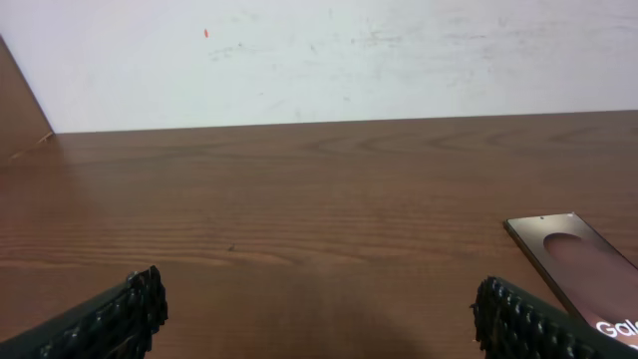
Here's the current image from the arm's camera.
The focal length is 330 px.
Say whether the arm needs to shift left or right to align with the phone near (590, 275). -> Right.
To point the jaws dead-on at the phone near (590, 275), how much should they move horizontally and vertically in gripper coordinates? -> 23.3cm right, 12.4cm down.
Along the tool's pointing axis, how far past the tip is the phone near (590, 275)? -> Approx. 14.2cm.
